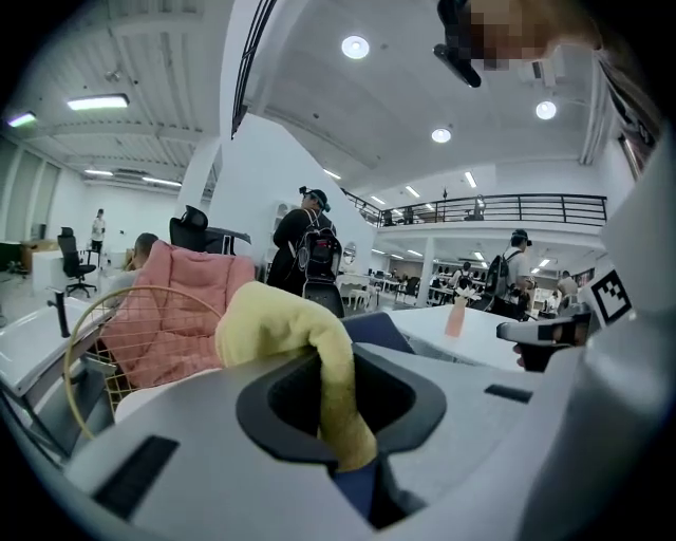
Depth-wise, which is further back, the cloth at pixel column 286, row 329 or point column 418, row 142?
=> Point column 418, row 142.
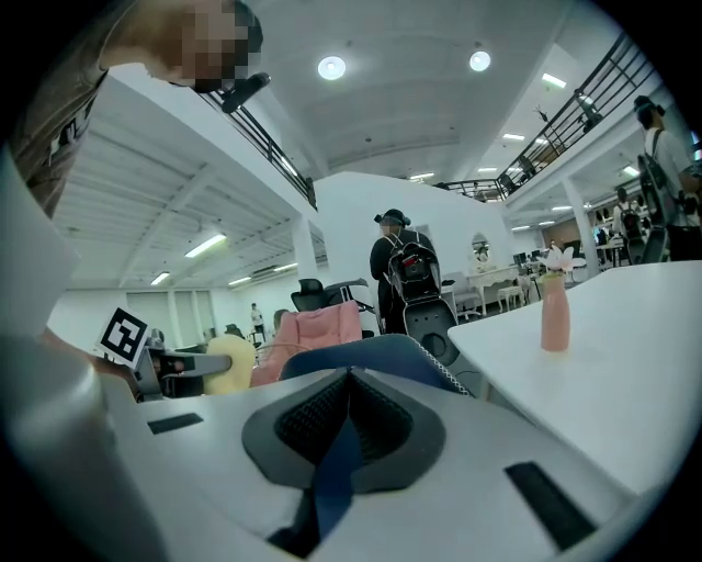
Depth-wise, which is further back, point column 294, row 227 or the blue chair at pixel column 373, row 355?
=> Point column 294, row 227.
